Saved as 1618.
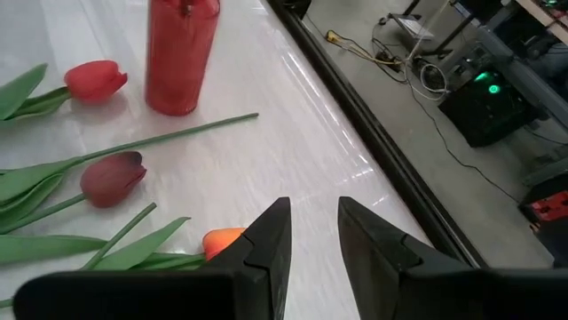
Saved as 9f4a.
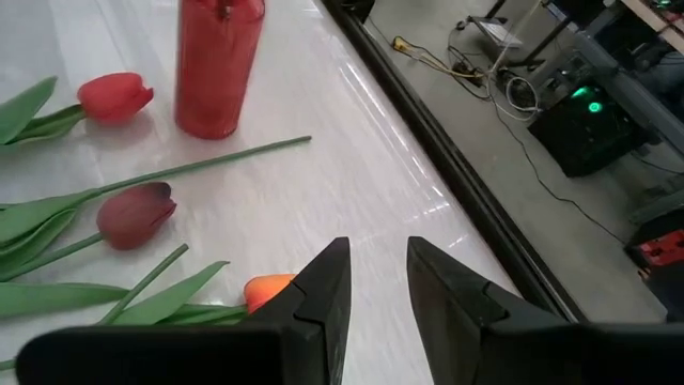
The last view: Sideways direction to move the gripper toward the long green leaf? Left
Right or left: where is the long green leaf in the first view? Left
